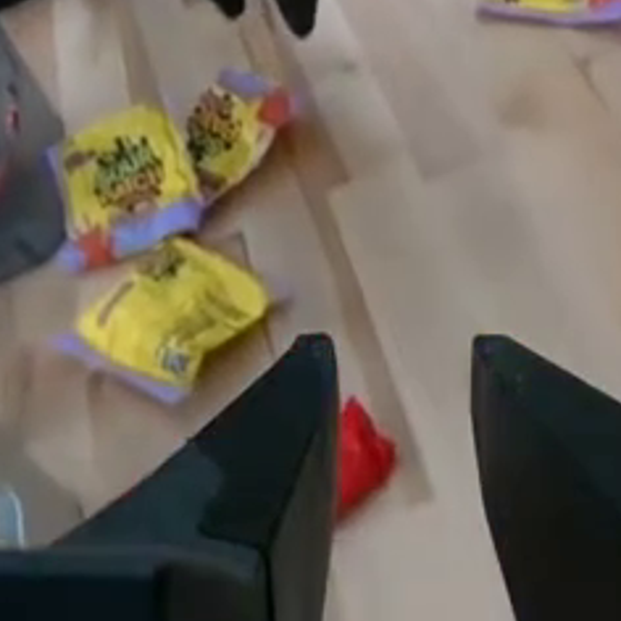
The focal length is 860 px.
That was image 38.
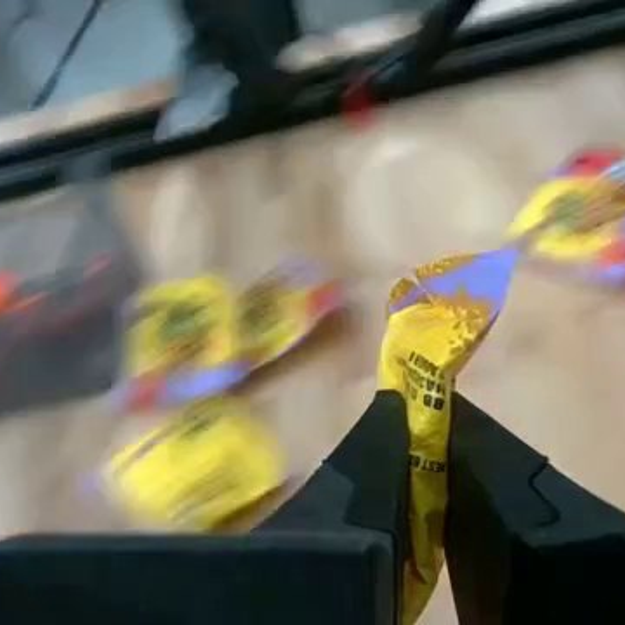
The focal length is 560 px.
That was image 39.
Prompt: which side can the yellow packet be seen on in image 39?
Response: Left

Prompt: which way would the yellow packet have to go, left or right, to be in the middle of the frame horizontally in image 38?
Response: Right

